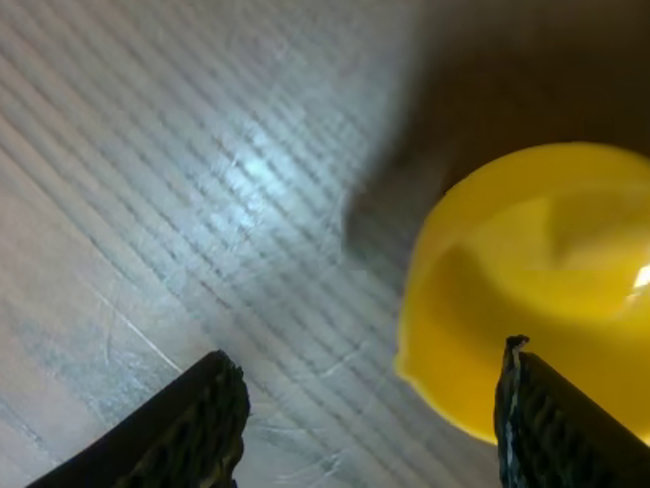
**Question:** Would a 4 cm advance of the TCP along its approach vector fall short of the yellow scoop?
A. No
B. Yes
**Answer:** A

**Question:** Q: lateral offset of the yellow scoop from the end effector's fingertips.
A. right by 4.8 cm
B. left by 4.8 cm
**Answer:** A

